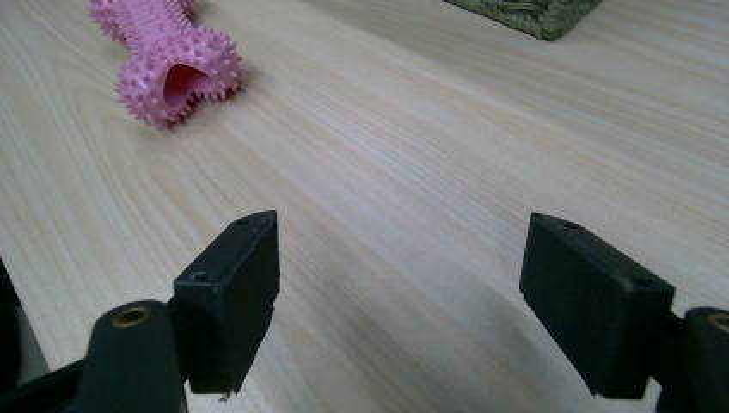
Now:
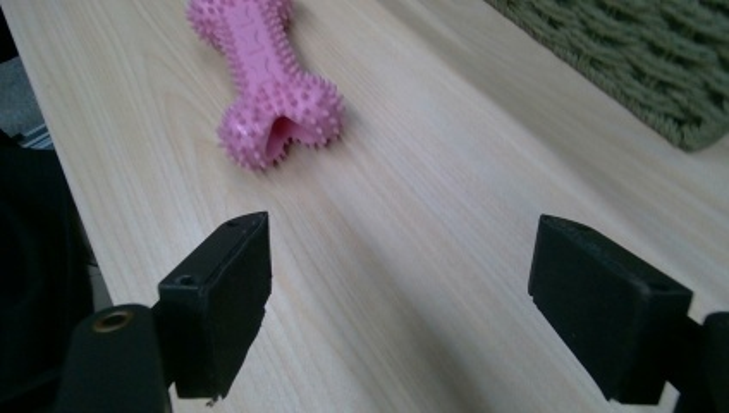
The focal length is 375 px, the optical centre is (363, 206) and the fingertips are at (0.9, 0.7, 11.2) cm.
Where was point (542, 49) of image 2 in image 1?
out of view
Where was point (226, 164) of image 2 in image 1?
[133, 131]
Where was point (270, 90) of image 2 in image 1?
[164, 44]
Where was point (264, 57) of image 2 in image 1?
[159, 23]
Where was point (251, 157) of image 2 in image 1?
[149, 104]
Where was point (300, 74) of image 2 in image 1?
[190, 27]
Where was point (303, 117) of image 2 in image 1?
[195, 59]
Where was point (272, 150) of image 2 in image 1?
[173, 100]
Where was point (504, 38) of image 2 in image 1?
out of view
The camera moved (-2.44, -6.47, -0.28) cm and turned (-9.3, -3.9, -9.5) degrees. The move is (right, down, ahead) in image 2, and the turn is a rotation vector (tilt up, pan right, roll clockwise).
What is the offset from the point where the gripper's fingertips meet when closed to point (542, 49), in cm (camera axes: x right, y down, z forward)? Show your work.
In image 1: out of view, so can't triangulate
Depth ≈ 18.7 cm
Right of the camera = (x − centre x) × depth ÷ focal length = (542 − 363) × 18.7 ÷ 375 = 8.9 cm
Down from the camera = (y − centre y) × depth ÷ focal length = (49 − 206) × 18.7 ÷ 375 = -7.8 cm
Offset = (right, down, depth) − fingertips = (8.9, -7.8, 18.7) − (0.9, 0.7, 11.2) = (8.0, -8.5, 7.5) cm
Between the fingers? no
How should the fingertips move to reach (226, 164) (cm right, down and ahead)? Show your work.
In image 1: (133, 131)
Lens distortion: small
With the camera's turn undone = (133, 131) rotated by (9.3, 3.9, 9.5) degrees = (176, 33)
Parallax in y = 33 − 164 = -131 px
Pixels from centre = 33 − 206 = -173 px
Depth = (focal length × move down − pixels from centre × move ahead) ÷ parallax = (375 × (-6.47) − (-173) × (-0.28)) ÷ (-131) = (-2426.25 − 48.44) ÷ (-131) = -2474.69 ÷ (-131) = 18.9 cm
Right of the camera = (x − centre x) × depth ÷ focal length = (226 − 363) × 18.9 ÷ 375 = -6.9 cm
Down from the camera = (y − centre y) × depth ÷ focal length = (164 − 206) × 18.9 ÷ 375 = -2.1 cm
Offset = (right, down, depth) − fingertips = (-6.9, -2.1, 18.9) − (0.9, 0.7, 11.2) = (-7.8, -2.8, 7.7) cm
Between the fingers? no
